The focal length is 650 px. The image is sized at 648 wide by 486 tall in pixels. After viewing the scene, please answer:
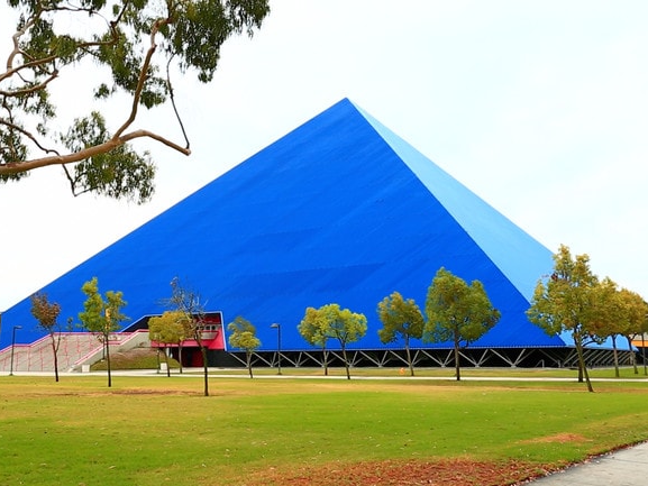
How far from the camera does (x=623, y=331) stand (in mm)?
50071

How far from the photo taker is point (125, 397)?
26385mm

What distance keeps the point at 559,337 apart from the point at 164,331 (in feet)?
116

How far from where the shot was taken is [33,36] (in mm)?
19113

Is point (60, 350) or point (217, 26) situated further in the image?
point (60, 350)

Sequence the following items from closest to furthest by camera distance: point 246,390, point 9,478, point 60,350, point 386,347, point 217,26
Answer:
point 9,478 → point 217,26 → point 246,390 → point 386,347 → point 60,350

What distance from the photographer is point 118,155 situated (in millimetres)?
20085

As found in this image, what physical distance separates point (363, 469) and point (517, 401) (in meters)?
14.5

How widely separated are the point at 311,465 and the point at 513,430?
6179 mm

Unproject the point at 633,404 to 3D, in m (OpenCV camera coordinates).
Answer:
(10.58, 5.52, 21.89)

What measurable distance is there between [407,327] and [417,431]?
3707 centimetres

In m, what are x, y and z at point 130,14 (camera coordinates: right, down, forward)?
(-5.51, -6.54, 18.60)

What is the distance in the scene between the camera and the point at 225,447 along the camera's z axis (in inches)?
493

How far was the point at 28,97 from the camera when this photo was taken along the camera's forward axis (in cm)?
2072

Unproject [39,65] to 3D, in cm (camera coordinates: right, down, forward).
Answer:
(-868, -542, 1998)

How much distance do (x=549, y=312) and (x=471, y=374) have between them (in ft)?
51.7

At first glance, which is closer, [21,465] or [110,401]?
[21,465]

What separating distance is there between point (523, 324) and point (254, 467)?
1915 inches

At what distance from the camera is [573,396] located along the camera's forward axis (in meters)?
25.7

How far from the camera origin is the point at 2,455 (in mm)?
11672

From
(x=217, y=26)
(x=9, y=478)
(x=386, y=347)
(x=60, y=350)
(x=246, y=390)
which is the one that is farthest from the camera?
(x=60, y=350)

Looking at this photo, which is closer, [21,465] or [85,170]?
[21,465]

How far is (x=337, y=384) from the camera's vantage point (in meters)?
38.3
